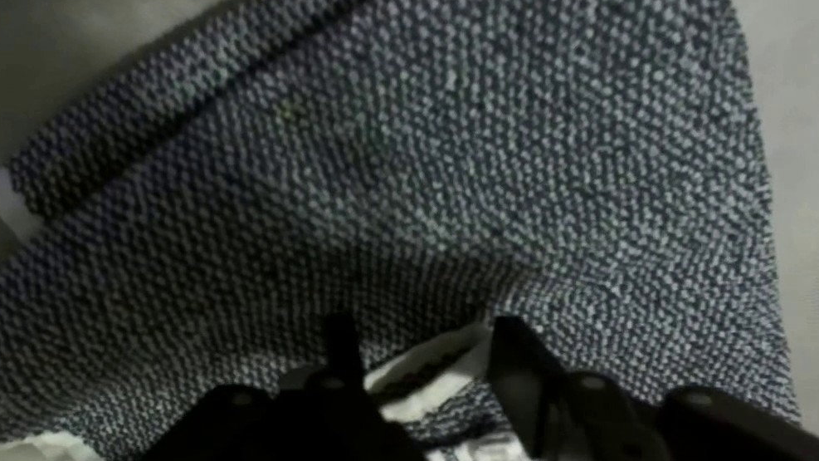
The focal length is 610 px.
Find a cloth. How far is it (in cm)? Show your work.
Pixel: (431, 157)
Endpoints: (24, 244), (767, 182)
Span in the image = sqrt((767 - 24)^2 + (244 - 182)^2) = 746 px
Actual span ≈ 19.7 cm
Distance from the camera = focal length * actual span / span in the image = 610 * 19.7 / 746 = 16.1 cm
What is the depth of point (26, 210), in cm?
16.4
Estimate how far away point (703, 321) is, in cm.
18.3
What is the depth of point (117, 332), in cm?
15.9
